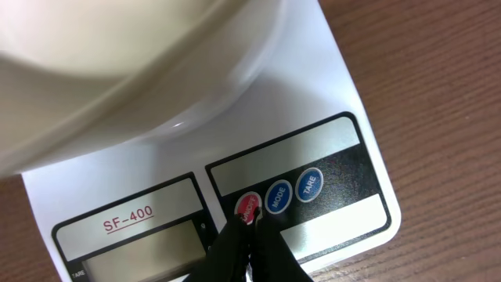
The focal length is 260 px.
**Question:** left or right: which way should the scale near (135, 203) move to be centred horizontally in the shot?
**Answer:** right

**Question:** Can you confirm whether the TARE button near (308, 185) is narrower than 3 cm?
**Answer:** yes

**Question:** Which direction, right or left, gets the scale near (135, 203) over to the TARE button?
**Answer:** right

